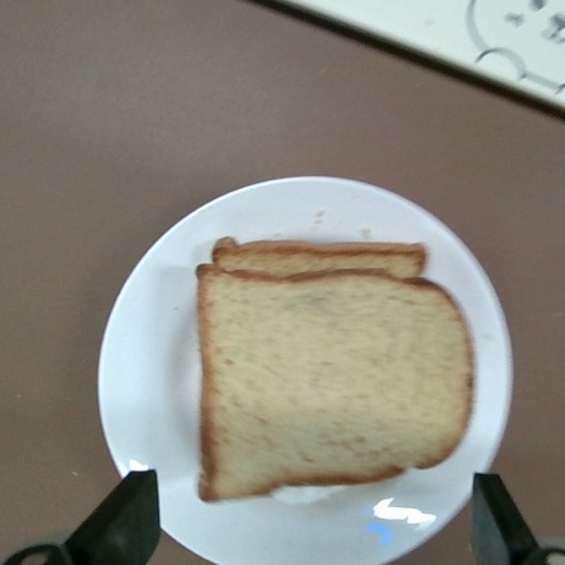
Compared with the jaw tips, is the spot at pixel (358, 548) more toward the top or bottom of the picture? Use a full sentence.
The spot at pixel (358, 548) is closer to the bottom edge than the jaw tips.
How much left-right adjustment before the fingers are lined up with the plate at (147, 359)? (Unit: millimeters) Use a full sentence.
The TCP must translate sideways to align with the plate at (147, 359), by 101 mm to the left.
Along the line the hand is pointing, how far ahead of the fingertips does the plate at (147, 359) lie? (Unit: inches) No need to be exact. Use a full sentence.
Moving straight along its axis, the tool tip reaches the level of the plate at (147, 359) after 5 in.
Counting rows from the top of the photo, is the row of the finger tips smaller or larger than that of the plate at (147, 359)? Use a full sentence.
The row number is larger for the finger tips.
